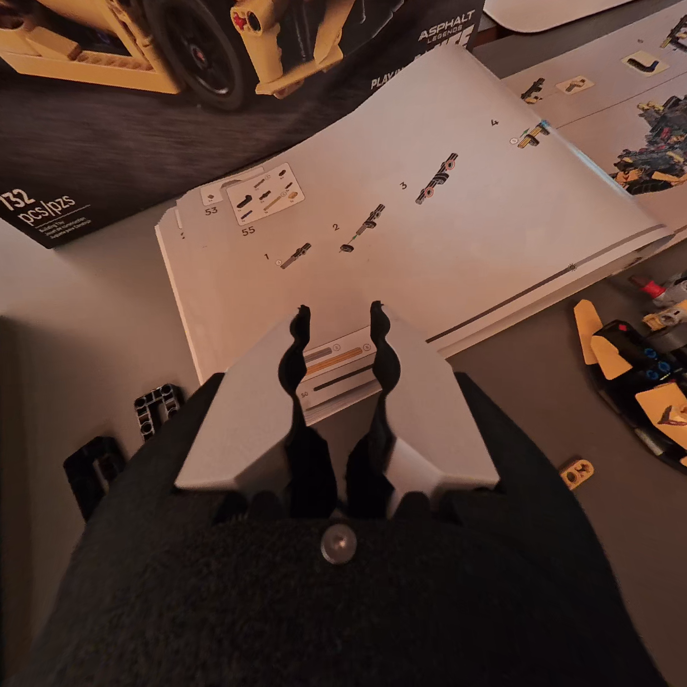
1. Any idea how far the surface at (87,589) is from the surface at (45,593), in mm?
167 millimeters
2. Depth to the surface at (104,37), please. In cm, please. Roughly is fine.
15 centimeters
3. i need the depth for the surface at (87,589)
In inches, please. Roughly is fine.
2 inches
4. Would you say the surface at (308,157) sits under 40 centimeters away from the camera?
yes
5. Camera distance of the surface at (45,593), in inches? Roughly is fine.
6 inches
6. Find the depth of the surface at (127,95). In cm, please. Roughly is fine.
17 centimeters
